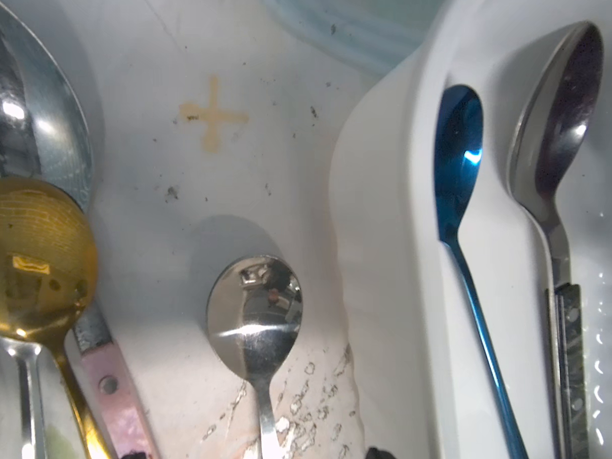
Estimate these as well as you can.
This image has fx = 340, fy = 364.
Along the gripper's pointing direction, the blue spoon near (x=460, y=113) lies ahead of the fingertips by 2.9 inches.
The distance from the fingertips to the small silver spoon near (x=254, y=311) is 1.5 inches.
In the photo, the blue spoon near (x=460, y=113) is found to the right of the gripper.
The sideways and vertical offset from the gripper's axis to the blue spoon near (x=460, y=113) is 3.0 inches right and 3.0 inches up.
